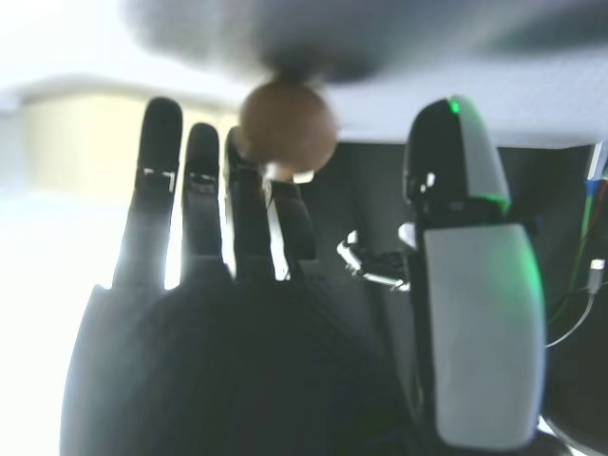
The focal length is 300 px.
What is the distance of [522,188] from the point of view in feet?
2.406
